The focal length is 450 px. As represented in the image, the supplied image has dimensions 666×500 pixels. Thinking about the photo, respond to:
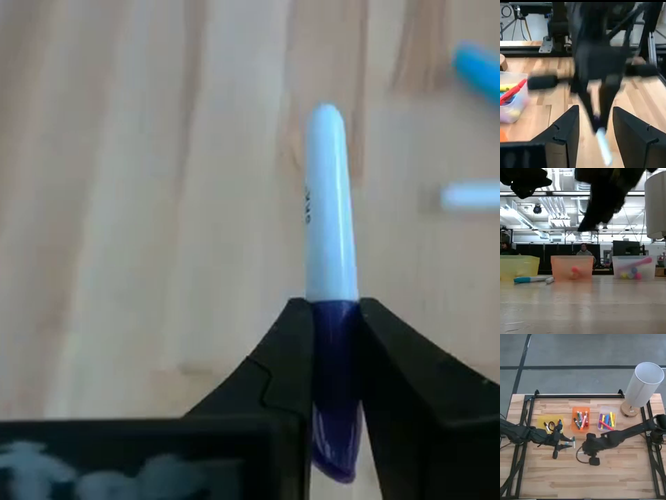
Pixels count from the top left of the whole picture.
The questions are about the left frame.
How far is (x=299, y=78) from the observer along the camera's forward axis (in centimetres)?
23.3

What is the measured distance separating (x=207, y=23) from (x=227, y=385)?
0.235m

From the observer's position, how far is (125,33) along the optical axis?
0.845 ft

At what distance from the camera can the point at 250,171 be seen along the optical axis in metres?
0.223

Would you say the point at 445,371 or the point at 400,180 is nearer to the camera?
the point at 445,371

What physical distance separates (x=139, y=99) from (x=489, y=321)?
0.204 m

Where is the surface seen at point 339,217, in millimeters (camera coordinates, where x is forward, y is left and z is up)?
(104, -21, 8)

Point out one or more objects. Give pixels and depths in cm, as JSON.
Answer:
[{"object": "purple cap", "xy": [335, 362], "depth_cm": 9.2}]

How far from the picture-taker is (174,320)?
8.26 inches

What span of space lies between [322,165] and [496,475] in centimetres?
7.9

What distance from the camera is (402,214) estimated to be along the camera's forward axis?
205 mm

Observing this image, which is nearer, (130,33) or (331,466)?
(331,466)

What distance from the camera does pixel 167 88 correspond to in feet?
0.799

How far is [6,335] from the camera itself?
8.72 inches

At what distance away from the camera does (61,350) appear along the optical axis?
215 millimetres

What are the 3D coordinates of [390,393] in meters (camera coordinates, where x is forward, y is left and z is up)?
(0.075, -0.024, -0.024)

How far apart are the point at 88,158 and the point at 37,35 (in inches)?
3.44

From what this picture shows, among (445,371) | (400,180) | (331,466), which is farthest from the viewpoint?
(400,180)
